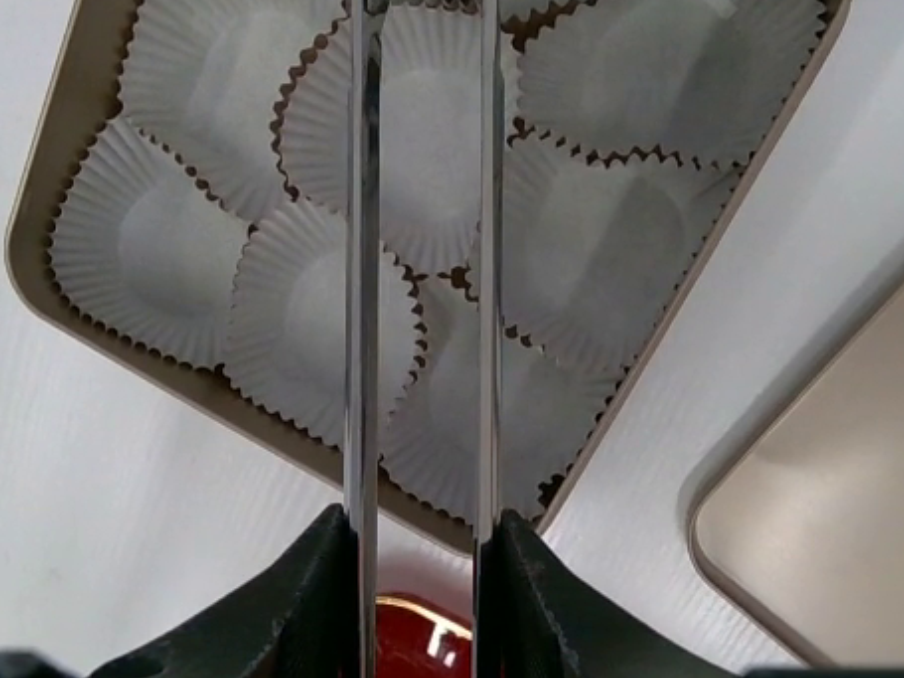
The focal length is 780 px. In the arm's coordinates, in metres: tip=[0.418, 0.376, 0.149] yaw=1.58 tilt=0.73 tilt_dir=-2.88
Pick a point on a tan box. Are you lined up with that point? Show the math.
Tan box: pixel (82, 102)
Spot straight below the gripper: (500, 428)
Offset right in the image ≈ -0.125 m
Offset up in the image ≈ 0.099 m
Image right, in the arm's axes = (cos(yaw), sin(yaw)) = (cos(1.58), sin(1.58)) = (-0.009, 1.000)
Image up, in the arm's axes = (-sin(yaw), cos(yaw)) = (-1.000, -0.009)
Move = offset right × image right + offset up × image up = -0.125 × (-0.009, 1.000) + 0.099 × (-1.000, -0.009) = (-0.098, -0.126) m
New position = tip + move = (0.418, 0.376) + (-0.098, -0.126) = (0.320, 0.250) m
Length of the move = √((-0.098)² + (-0.126)²) = 0.160 m
Lined up (within 0.02 m)? 0.160 ≥ 0.02, so no
